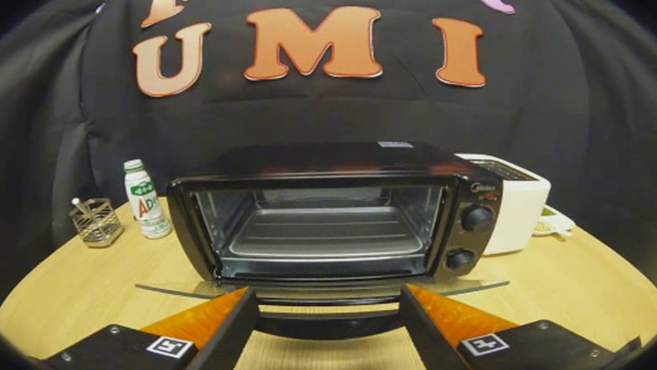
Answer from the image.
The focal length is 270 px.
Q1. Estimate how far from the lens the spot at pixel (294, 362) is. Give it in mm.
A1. around 217mm

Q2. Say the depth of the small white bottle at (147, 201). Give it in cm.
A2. around 43.8cm

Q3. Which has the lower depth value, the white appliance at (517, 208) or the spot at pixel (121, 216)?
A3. the white appliance at (517, 208)

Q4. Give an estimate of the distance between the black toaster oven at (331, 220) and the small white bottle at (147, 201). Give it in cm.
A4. around 35.2cm

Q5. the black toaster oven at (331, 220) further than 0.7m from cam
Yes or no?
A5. no

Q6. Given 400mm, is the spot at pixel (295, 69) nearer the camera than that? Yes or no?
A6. no

